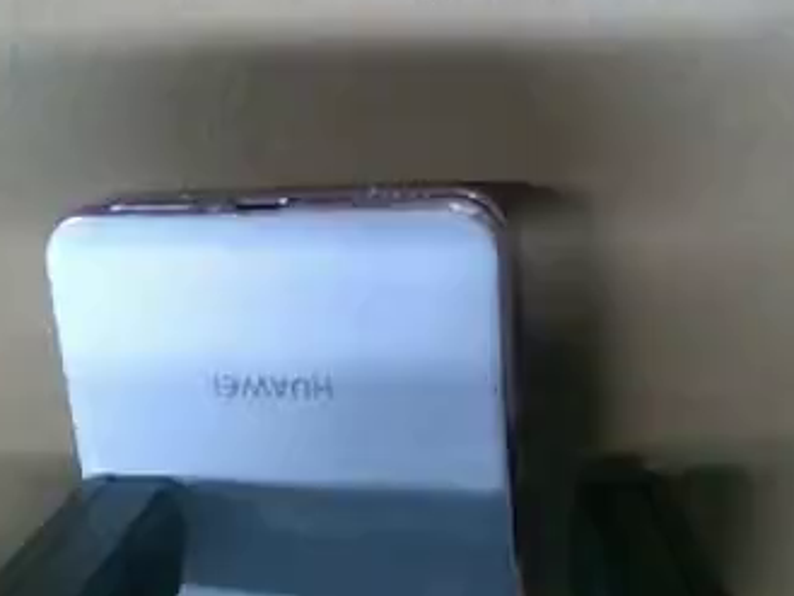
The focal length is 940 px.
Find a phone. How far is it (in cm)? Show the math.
Location: (283, 394)
Edge pixels: (76, 446), (515, 434)
Apparent span = √((515 − 76)² + (446 − 434)²) = 439 px
Actual span ≈ 7.0 cm
Depth = focal length × actual span ÷ apparent span = 940 × 7.0 ÷ 439 = 15.0 cm
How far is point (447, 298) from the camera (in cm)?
13.7
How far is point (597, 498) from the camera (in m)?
0.14
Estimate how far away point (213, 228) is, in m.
0.14
